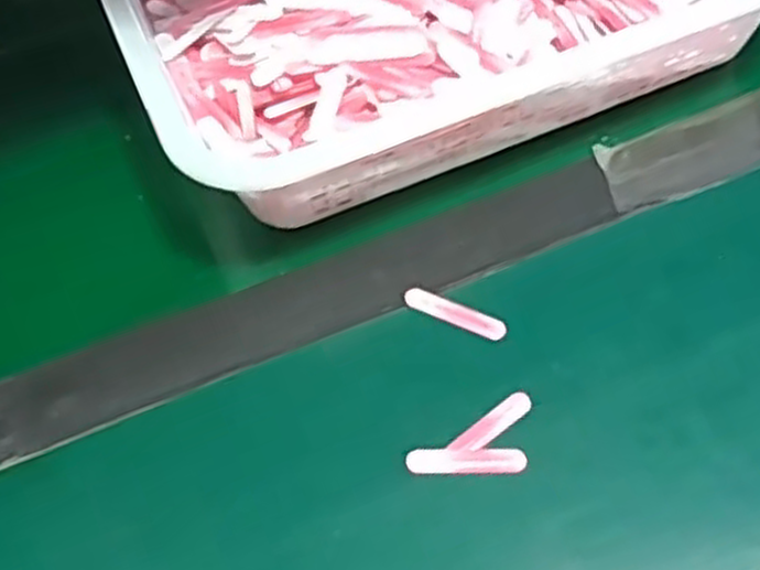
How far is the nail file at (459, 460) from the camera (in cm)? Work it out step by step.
Endpoints: (405, 462), (527, 461)
Physical span ≈ 5.3 cm
Apparent span = √((527 − 405)² + (462 − 461)²) = 122 px
Focal length ≈ 870 px
Distance = focal length × physical span ÷ apparent span = 870 × 5.3 ÷ 122 = 37.8 cm
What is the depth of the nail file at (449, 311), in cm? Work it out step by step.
Endpoints: (404, 293), (506, 334)
Physical span ≈ 5.3 cm
Apparent span = √((506 − 404)² + (334 − 293)²) = 110 px
Distance = focal length × physical span ÷ apparent span = 870 × 5.3 ÷ 110 = 41.9 cm
